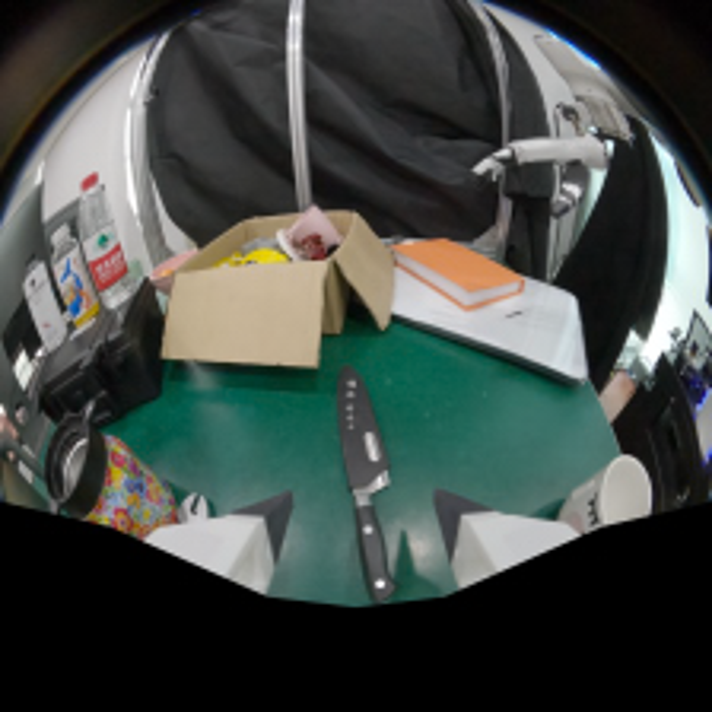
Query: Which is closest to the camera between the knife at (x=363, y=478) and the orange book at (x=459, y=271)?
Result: the knife
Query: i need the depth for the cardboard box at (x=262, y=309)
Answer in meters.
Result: approximately 0.306 m
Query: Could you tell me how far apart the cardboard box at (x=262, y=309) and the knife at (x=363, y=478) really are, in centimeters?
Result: approximately 21.3 cm
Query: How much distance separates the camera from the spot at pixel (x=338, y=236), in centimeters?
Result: approximately 46.9 cm
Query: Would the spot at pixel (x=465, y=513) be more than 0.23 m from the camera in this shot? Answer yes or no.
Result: no
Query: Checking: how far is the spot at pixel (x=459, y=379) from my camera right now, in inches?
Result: approximately 12.9 in
